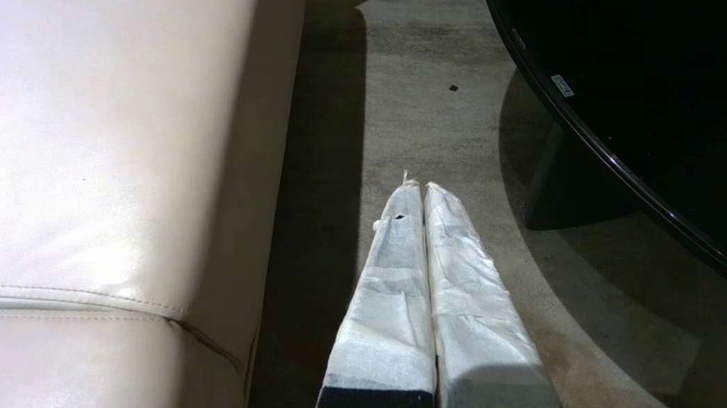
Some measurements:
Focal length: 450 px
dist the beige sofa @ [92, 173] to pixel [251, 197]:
15.2 cm.
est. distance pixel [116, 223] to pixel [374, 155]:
60.8 cm.
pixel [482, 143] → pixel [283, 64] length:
45.4 cm.
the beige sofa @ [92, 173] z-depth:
33.0 cm.
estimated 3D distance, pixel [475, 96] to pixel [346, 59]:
29.6 cm.
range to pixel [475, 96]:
97.3 cm.
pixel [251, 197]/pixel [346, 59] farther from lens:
Pixel [346, 59].
